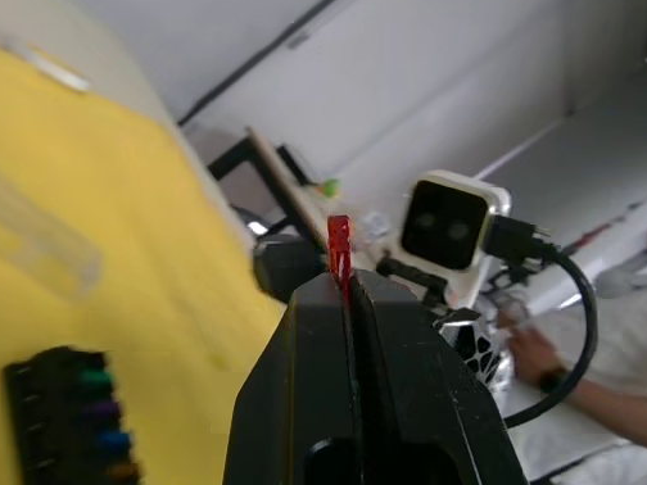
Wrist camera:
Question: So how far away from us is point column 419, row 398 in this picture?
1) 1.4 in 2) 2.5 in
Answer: 2

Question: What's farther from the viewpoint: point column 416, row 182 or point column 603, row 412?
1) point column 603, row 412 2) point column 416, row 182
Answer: 1

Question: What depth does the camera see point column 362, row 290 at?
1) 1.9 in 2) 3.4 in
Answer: 2

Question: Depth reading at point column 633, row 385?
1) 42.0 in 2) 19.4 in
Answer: 1

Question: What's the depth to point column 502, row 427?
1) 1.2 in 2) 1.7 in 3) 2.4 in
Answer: 3

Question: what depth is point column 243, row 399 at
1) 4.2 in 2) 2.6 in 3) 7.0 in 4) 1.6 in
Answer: 2

